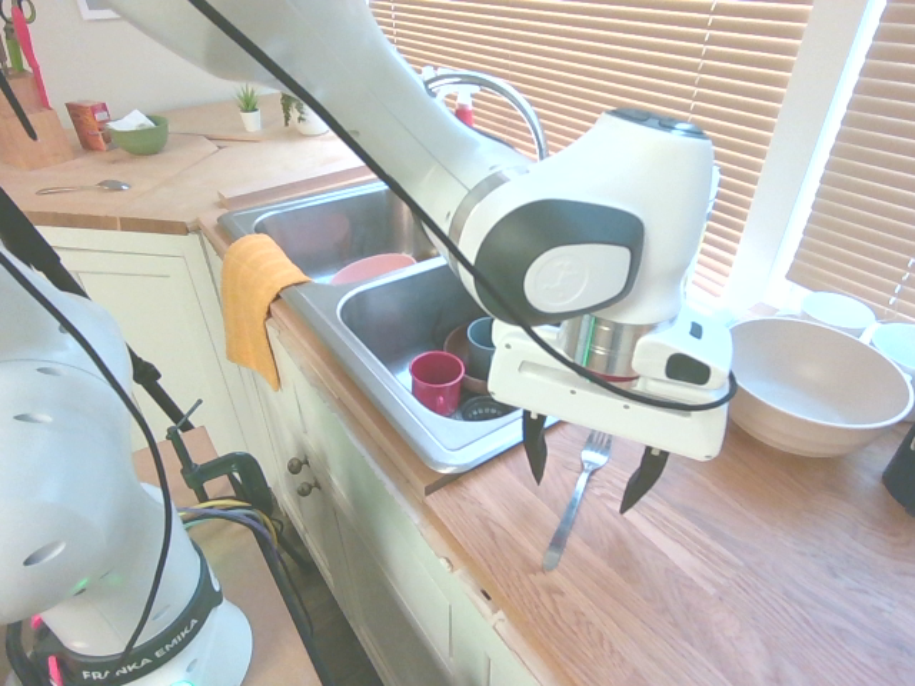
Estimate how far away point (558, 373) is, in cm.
46.8
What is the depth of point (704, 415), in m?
0.423
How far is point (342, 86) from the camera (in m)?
0.338
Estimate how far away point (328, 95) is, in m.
0.337
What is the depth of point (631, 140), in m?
0.329
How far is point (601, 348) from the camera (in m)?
0.405
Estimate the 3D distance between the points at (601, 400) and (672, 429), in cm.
5.9
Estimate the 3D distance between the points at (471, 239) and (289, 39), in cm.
14.1
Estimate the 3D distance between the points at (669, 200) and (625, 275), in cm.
5.2
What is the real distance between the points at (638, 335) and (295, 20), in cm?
28.3
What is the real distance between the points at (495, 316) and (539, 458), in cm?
22.7
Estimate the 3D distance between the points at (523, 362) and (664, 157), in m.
0.205
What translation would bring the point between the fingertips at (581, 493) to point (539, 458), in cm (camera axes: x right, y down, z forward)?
-4.3, -3.8, -1.5
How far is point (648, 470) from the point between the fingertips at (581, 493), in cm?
8.5
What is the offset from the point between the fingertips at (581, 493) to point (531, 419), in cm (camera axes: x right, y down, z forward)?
-5.3, -7.7, -3.4
